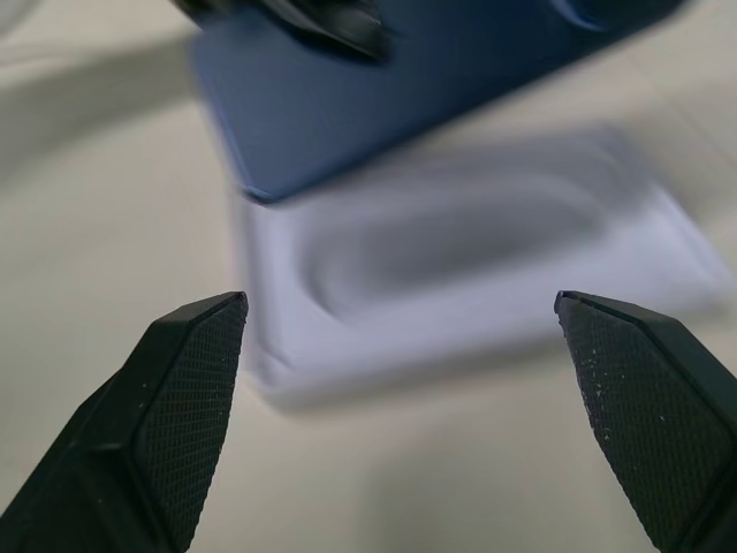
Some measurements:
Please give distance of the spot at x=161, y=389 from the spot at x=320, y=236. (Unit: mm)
144 millimetres.

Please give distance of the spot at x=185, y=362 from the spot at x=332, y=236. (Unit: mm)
137 millimetres.

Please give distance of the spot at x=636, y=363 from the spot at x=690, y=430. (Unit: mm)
14 millimetres.

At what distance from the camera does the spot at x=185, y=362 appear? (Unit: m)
0.069 metres.

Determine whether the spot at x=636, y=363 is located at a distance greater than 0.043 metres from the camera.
Yep.

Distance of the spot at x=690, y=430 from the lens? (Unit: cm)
6.2 centimetres.

